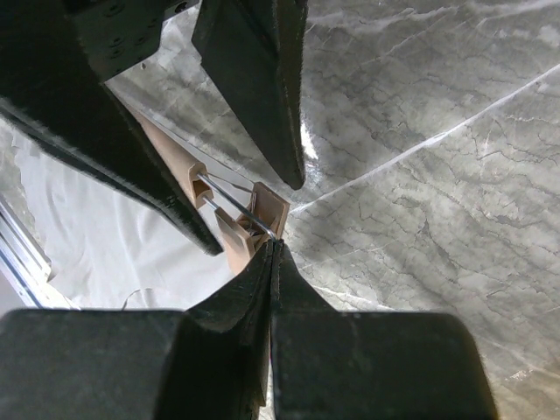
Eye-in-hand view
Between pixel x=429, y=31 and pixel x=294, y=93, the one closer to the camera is pixel x=294, y=93.
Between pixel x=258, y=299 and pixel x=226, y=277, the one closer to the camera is pixel x=258, y=299.
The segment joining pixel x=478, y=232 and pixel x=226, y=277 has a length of 16.0cm.
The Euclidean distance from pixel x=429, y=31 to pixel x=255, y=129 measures 8.8cm.
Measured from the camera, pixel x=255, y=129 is 14.7cm away.
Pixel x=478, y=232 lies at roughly 15.8cm from the camera.
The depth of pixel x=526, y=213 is 14.7cm.
